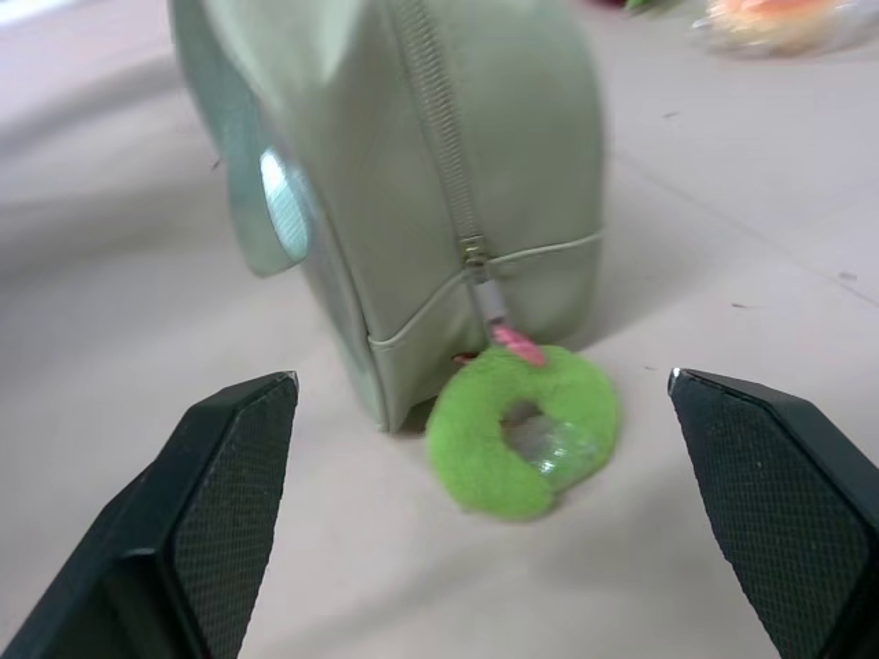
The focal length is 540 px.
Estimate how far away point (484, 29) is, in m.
0.144
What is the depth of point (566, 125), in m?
0.168
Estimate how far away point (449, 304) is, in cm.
18.6
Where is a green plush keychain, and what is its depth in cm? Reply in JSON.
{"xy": [486, 477], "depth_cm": 17.7}
